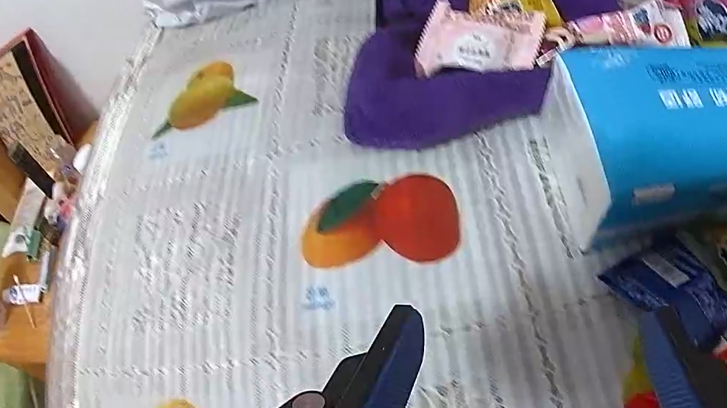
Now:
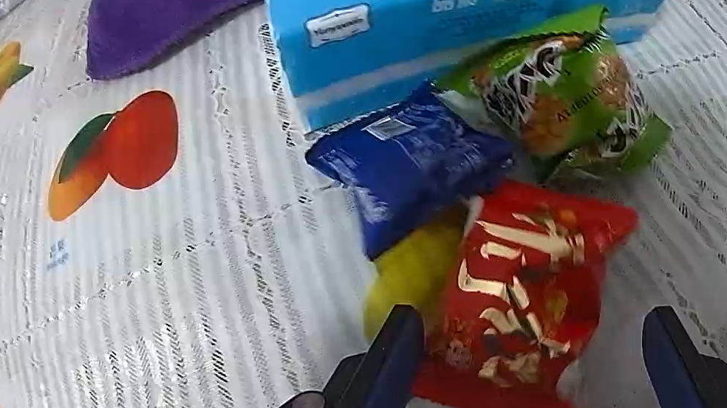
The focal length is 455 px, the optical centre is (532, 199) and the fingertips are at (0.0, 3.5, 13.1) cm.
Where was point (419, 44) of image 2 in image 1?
[689, 208]
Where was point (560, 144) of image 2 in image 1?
out of view
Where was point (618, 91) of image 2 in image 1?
out of view
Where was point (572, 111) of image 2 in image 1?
out of view
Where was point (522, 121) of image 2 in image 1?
out of view
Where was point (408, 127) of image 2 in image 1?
[684, 276]
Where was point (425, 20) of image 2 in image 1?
[702, 195]
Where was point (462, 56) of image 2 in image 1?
[703, 212]
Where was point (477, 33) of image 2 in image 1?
[726, 203]
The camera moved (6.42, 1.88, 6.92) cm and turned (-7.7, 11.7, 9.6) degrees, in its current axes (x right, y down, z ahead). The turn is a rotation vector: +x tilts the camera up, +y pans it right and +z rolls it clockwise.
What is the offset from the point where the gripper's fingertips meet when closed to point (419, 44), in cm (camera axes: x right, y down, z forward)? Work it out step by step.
Match in image 1: (689, 208)
Lens distortion: too large to triangulate
Depth ≈ 14.0 cm
Right of the camera ≈ -3.7 cm
Down from the camera ≈ -5.1 cm
From the fingertips = (right, down, depth) - fingertips = (-3.7, -5.1, 14.0) - (0.0, 3.5, 13.1) = (-3.7, -8.6, 0.9) cm
Between the fingers? no
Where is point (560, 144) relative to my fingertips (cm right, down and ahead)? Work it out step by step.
Match in image 1: out of view, so can't triangulate
Depth ≈ 14.0 cm
Right of the camera = (x - centre x) · depth / focal length = (560 - 532) · 14.0 / 455 = 0.9 cm
Down from the camera = (y - centre y) · depth / focal length = (144 - 199) · 14.0 / 455 = -1.7 cm
From the fingertips = (right, down, depth) - fingertips = (0.9, -1.7, 14.0) - (0.0, 3.5, 13.1) = (0.9, -5.2, 0.9) cm
Between the fingers? no
